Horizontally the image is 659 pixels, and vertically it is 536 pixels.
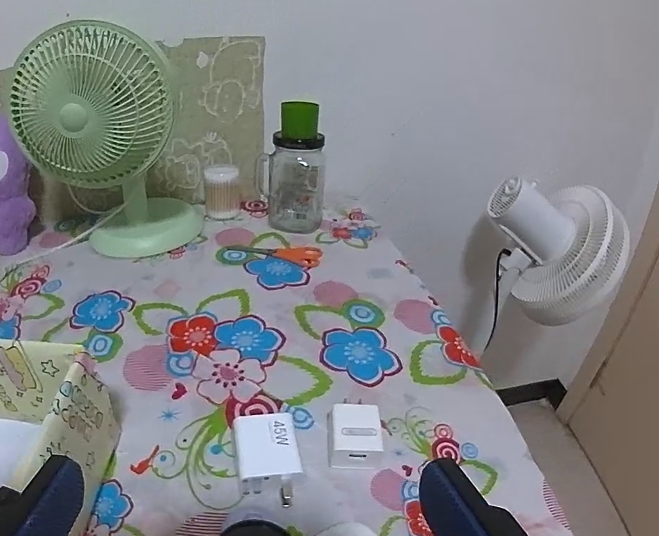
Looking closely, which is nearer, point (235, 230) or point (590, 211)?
point (235, 230)

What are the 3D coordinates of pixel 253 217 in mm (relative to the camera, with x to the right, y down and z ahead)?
(-116, -79, 667)

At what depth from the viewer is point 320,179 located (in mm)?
605

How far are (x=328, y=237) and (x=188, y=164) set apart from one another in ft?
0.865

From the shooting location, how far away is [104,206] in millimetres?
659

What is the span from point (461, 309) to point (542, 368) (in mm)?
507

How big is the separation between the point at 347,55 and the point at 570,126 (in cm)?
52.5

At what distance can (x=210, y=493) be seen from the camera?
270 mm

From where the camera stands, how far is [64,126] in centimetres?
39.5

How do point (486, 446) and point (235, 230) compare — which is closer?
point (486, 446)

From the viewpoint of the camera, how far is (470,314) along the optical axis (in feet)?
3.351

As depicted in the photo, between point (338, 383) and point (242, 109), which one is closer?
point (338, 383)

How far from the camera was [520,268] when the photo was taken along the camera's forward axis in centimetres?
76.4

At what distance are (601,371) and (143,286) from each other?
131.5cm

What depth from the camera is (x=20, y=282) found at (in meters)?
0.472

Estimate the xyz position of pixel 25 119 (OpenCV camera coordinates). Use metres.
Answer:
(-0.342, -0.194, 0.398)

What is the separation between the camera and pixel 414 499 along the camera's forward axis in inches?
11.28
